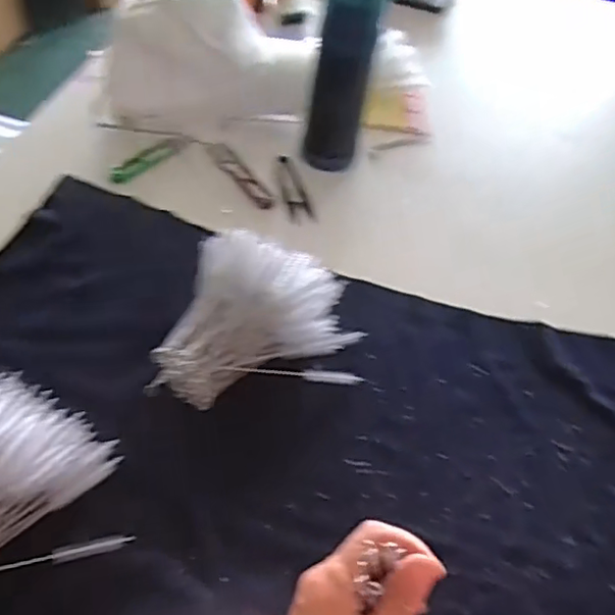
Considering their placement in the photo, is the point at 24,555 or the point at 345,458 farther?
the point at 345,458

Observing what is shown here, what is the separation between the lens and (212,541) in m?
0.43

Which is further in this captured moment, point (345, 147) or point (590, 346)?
point (345, 147)

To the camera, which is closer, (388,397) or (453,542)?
(453,542)

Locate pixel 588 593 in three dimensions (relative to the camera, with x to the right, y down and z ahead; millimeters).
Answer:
(204, 207, 450)

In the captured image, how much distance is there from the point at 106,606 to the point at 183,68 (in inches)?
20.47

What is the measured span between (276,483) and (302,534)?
0.05 meters

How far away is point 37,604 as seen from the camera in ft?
1.30

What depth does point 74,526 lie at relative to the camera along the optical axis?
42.8 cm

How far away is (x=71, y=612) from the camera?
0.40 m

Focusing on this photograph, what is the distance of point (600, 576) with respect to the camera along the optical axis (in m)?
0.46

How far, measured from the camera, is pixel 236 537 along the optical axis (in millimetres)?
435

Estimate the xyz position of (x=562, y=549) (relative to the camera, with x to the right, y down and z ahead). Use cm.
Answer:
(19.2, 18.2, 46.9)

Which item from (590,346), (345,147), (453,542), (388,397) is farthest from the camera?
(345,147)

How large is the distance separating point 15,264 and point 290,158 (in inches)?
12.35

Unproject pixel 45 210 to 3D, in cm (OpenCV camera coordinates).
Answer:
(-26.1, -9.7, 61.2)

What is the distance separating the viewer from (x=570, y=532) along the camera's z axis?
1.583 ft

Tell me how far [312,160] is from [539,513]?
0.43 meters

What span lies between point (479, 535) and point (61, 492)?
0.30 metres

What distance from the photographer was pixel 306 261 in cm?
50.2

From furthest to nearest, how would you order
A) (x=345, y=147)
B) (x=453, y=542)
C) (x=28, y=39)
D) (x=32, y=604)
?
(x=28, y=39)
(x=345, y=147)
(x=453, y=542)
(x=32, y=604)

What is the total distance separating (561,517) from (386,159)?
0.44 metres

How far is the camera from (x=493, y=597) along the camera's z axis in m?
0.44
